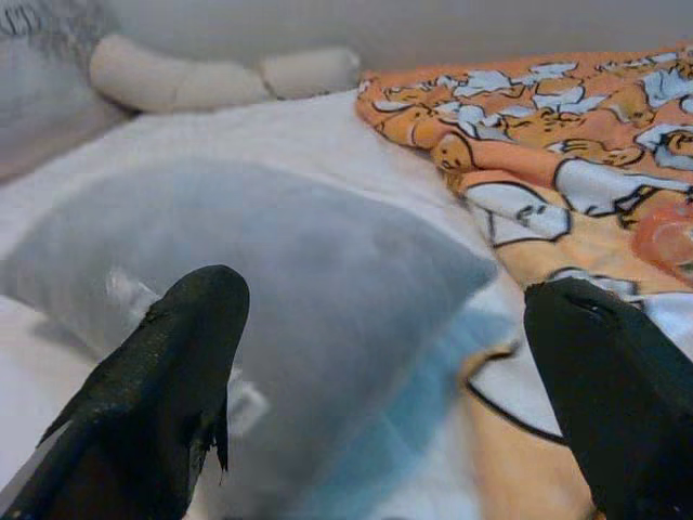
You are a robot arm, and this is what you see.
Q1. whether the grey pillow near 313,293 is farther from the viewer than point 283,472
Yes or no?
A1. yes

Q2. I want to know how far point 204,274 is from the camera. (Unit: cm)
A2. It's about 9 cm away.

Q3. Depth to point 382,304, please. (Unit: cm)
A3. Around 26 cm.

